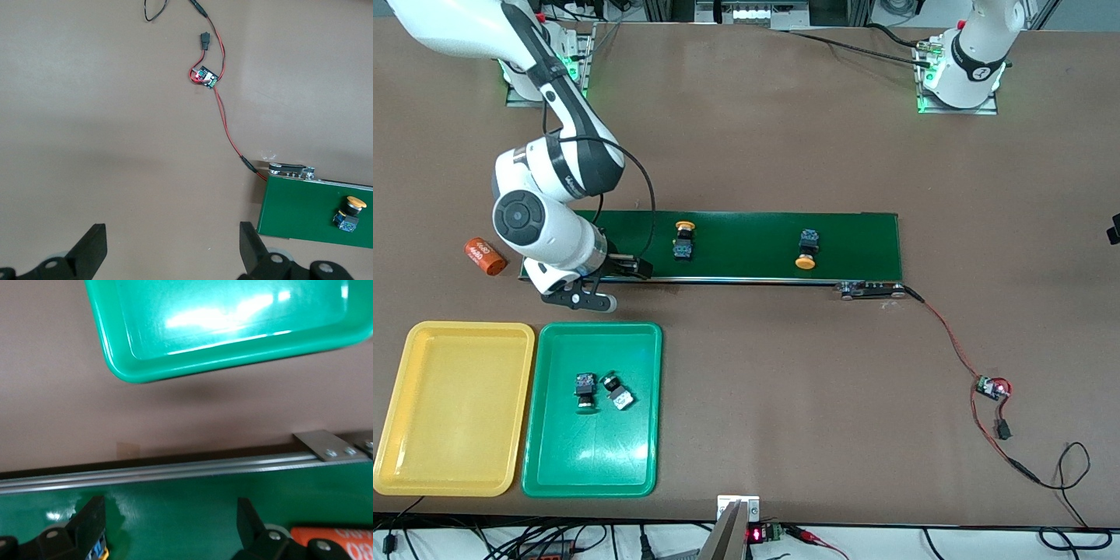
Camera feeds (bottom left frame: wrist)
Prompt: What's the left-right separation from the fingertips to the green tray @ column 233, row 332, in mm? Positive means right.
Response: +57

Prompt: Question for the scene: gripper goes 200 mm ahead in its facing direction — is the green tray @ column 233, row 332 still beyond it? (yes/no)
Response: No.

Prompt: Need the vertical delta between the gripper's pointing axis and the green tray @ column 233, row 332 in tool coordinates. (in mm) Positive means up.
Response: +139

